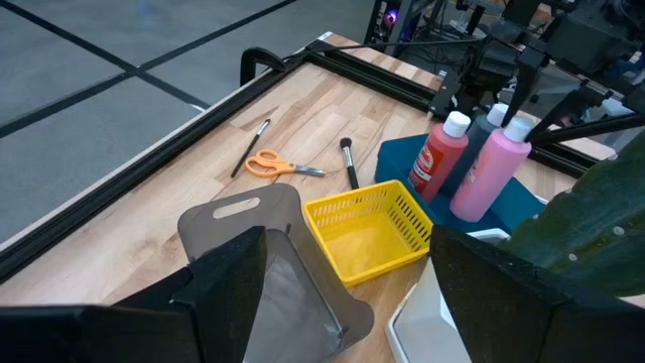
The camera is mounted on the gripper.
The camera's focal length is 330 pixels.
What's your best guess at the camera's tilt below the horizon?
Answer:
46 degrees
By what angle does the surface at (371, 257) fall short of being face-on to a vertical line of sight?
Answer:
3 degrees
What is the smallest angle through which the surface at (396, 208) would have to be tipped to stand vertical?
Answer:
11 degrees
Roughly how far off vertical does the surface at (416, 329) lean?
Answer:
7 degrees
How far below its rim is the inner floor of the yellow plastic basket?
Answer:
6 cm
